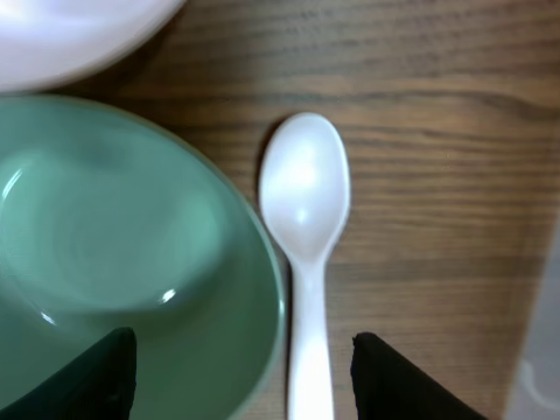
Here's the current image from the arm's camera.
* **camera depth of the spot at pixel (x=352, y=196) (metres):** 0.149
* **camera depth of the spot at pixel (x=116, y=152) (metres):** 0.127
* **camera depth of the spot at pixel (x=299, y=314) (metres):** 0.157
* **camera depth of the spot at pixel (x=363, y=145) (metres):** 0.143
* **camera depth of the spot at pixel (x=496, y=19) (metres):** 0.134
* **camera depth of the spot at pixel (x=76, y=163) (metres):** 0.127
